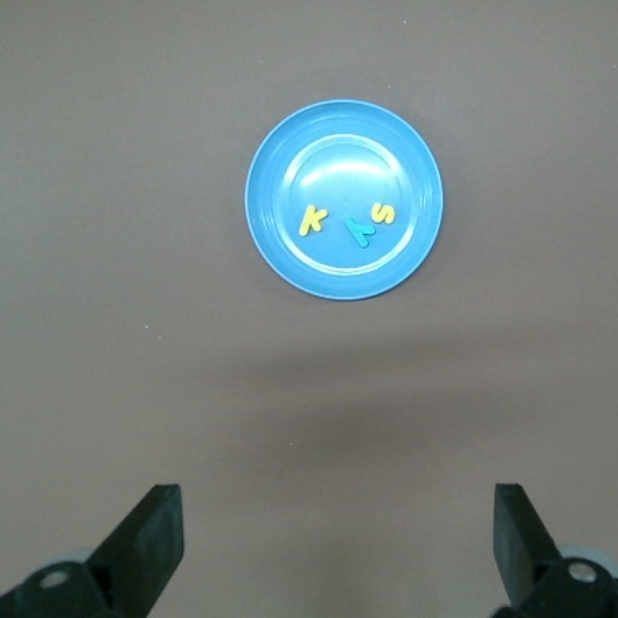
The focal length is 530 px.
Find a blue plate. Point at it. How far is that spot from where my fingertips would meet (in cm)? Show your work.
Where the fingertips would meet: at (340, 496), depth: about 16.4 cm
Blue plate: at (343, 193), depth: about 54.7 cm
Forward = object depth - fingertip depth = 54.7 - 16.4 = 38.3 cm
Right of the fingertips: about -2.0 cm
Down from the fingertips: about -16.8 cm
Distance = sqrt(forward^2 + right^2 + down^2) = sqrt(38.3^2 + (-2.0)^2 + (-16.8)^2) = 41.9 cm
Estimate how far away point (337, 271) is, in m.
0.55
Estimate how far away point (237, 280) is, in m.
0.56
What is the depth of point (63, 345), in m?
0.57
